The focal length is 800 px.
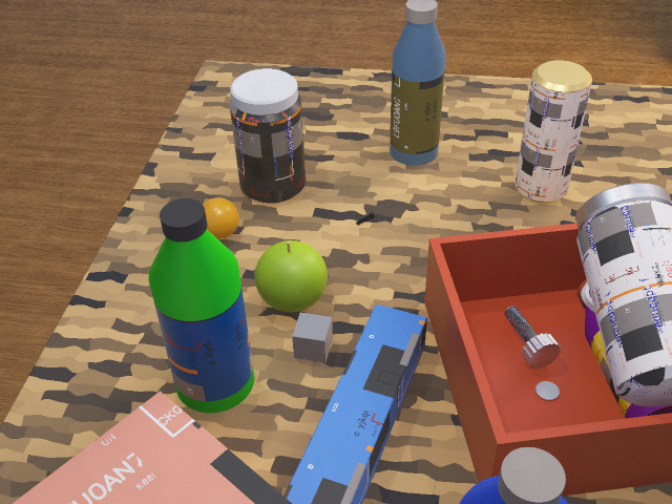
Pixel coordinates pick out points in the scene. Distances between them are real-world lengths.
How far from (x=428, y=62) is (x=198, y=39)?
172.5 cm

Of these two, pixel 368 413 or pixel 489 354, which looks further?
pixel 489 354

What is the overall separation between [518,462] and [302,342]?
0.942 feet

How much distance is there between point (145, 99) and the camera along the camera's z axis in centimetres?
212.9

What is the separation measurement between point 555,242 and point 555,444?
0.204m

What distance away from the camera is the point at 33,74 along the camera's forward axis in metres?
2.243

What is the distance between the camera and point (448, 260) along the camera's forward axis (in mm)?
668

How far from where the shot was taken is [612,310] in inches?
21.31

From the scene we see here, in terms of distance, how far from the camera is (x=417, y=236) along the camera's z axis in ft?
2.539

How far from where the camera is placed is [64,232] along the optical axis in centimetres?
173.1

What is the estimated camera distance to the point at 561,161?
76.9cm

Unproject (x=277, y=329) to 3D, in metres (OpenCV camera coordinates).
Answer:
(-0.050, 0.066, 0.689)

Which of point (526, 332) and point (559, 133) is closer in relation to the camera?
point (526, 332)

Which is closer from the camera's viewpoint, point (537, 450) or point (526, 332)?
point (537, 450)

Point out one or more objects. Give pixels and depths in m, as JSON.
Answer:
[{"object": "ball", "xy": [221, 217], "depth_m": 0.751}, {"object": "bottle", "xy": [201, 311], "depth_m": 0.549}, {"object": "jar", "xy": [650, 298], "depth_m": 0.525}, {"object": "block", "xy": [312, 337], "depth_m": 0.645}]

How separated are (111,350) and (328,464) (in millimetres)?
233

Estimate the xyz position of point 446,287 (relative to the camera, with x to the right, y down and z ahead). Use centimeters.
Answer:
(8.5, 2.7, 61.7)

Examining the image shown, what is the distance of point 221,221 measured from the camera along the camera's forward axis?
75.1cm
